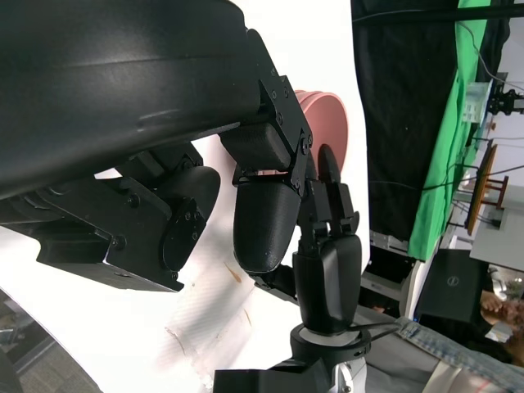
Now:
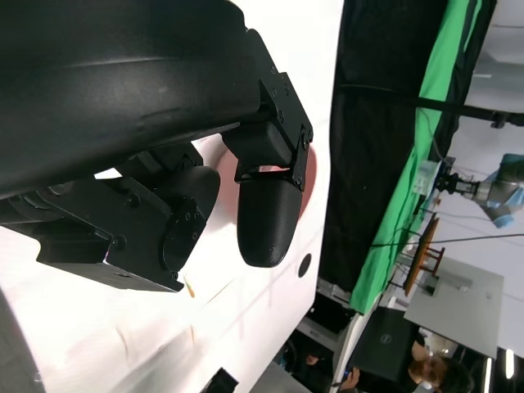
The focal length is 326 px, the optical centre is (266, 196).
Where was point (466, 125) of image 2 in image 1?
[518, 30]
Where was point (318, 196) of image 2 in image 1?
[355, 152]
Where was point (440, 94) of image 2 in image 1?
[482, 2]
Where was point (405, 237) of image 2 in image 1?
[460, 173]
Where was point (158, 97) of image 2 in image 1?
on the gripper
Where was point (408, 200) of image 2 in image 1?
[458, 131]
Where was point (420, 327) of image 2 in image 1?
[489, 263]
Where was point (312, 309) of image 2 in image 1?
[370, 262]
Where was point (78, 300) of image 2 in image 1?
[118, 312]
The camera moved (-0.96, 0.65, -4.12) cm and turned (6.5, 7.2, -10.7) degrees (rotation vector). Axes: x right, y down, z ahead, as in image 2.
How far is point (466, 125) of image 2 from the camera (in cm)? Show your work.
Match in image 1: (518, 30)
Lens distortion: small
Without the rotation = (518, 30) rotated by (-6.5, -7.2, 10.7) degrees = (469, 125)
Parallax in x = 469 − 466 = 3 px, too small to triangulate
Estimated depth ≈ 149.3 cm
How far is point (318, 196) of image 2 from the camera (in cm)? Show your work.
Match in image 1: (355, 152)
Lens distortion: small
Without the rotation = (355, 152) rotated by (-6.5, -7.2, 10.7) degrees = (315, 203)
Parallax in y = 203 − 196 = 7 px, too small to triangulate
Estimated depth ≈ 68.6 cm
